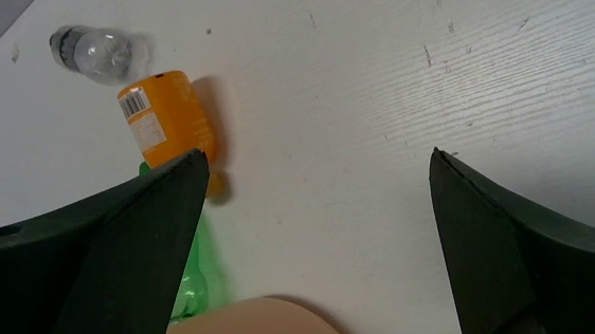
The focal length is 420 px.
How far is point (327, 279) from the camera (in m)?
0.33
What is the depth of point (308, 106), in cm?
34.1
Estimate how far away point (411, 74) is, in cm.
29.2
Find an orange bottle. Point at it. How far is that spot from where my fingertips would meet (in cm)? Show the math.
Where the fingertips would meet: pixel (318, 159), depth ≈ 14.9 cm
Orange bottle: pixel (160, 106), depth ≈ 35.9 cm
Ahead = object depth - fingertip depth = 35.9 - 14.9 = 21.0 cm
Right of the fingertips ≈ -14.6 cm
Down from the fingertips ≈ -2.3 cm
Straight-line distance = sqrt(ahead^2 + right^2 + down^2) = sqrt(21.0^2 + (-14.6)^2 + (-2.3)^2) = 25.7 cm
